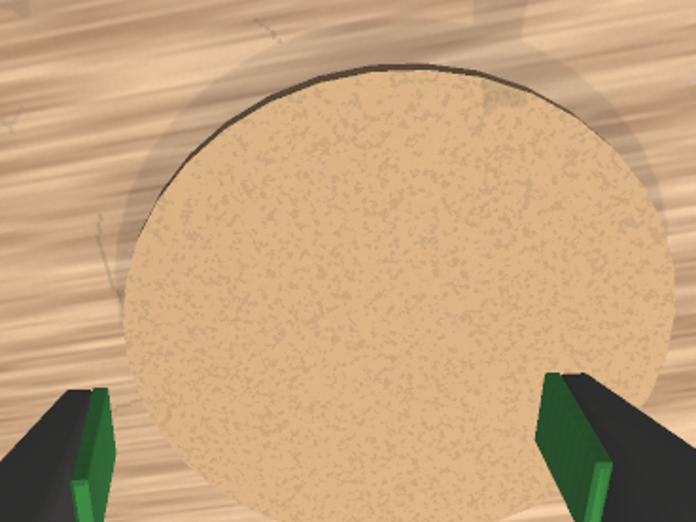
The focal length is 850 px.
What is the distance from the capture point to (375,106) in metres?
0.123

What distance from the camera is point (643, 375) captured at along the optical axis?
0.147 metres

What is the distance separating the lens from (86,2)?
0.118m

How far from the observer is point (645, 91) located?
5.08 inches

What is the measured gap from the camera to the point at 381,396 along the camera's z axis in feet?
0.481

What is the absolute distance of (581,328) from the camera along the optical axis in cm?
14.2

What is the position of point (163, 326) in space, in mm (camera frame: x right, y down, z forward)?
(-31, 11, 138)

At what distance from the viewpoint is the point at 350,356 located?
0.143 metres

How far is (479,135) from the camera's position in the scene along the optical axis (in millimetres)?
126

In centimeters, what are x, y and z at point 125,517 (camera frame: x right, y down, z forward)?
(-4.3, 5.0, 16.2)
